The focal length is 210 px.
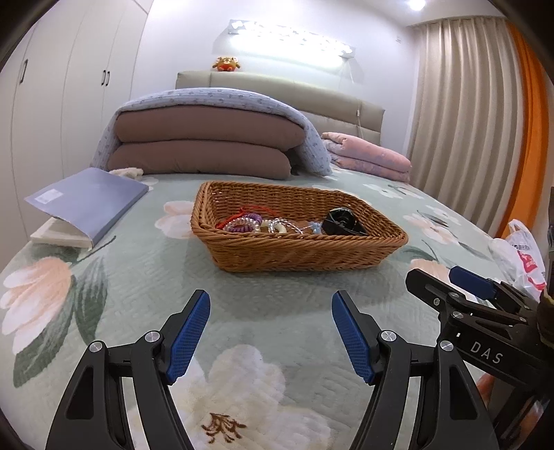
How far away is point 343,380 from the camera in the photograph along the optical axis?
14.3 cm

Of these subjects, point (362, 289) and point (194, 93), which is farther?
point (194, 93)

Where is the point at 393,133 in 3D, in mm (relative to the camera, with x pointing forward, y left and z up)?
(1885, -1332, 1138)

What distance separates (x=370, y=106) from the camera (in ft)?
5.302

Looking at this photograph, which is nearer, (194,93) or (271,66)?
(194,93)

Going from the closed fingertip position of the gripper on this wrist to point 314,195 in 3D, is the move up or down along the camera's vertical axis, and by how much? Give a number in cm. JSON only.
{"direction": "up", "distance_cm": 11.3}

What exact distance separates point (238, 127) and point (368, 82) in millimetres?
1917

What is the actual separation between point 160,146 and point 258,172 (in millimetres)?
329

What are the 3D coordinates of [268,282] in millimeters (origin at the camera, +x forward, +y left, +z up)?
(240, 5, -52)

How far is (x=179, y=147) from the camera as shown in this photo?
568 mm

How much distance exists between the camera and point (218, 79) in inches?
52.06

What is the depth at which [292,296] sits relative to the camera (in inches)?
8.89

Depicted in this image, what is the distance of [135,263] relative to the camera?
22.7 cm

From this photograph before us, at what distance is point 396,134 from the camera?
1889 mm

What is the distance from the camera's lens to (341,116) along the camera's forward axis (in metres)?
1.620

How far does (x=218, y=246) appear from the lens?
0.680 ft

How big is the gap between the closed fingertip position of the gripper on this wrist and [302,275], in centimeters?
13.5

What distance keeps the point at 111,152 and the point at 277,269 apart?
687 millimetres

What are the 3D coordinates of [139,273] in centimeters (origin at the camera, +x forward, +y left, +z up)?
(21.4, 15.7, -4.3)

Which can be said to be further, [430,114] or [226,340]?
[430,114]

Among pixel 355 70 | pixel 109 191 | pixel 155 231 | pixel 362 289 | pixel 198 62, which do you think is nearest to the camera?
pixel 362 289

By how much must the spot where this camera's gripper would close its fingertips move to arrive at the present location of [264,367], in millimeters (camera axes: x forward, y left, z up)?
(19, 7, -70)

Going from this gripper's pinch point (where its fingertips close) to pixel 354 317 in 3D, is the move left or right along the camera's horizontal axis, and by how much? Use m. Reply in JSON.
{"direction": "right", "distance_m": 0.036}

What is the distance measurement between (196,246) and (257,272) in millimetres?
95

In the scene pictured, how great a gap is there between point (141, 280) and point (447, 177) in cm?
215.5

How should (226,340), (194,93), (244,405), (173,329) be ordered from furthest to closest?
(194,93) > (226,340) > (244,405) > (173,329)

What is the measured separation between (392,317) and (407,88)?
8.715 ft
